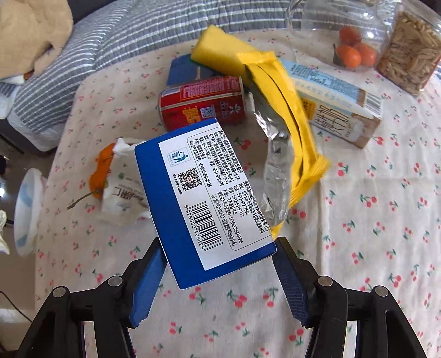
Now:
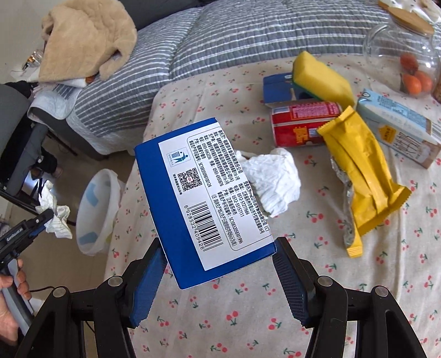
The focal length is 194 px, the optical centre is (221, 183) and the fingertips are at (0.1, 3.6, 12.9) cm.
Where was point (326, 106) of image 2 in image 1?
[223, 81]
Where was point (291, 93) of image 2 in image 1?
[197, 73]
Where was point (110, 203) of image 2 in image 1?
[34, 203]
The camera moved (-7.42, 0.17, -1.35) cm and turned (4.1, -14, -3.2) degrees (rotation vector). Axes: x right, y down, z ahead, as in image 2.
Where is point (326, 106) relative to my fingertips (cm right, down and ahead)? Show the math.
In image 1: (223, 81)
Lens distortion: too large to triangulate
Estimated depth ≈ 17.9 cm
Right of the camera ≈ 11.6 cm
Down from the camera ≈ -8.5 cm
From the fingertips = (right, down, depth) - fingertips = (11.6, -8.5, 17.9) - (0.1, 3.6, 12.9) = (11.5, -12.1, 5.0) cm
Between the fingers? no
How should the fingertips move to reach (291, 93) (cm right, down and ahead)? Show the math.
In image 1: (197, 73)
Lens distortion: too large to triangulate
Estimated depth ≈ 23.5 cm
Right of the camera ≈ 9.8 cm
Down from the camera ≈ -12.5 cm
From the fingertips = (right, down, depth) - fingertips = (9.8, -12.5, 23.5) - (0.1, 3.6, 12.9) = (9.7, -16.1, 10.6) cm
Between the fingers? no
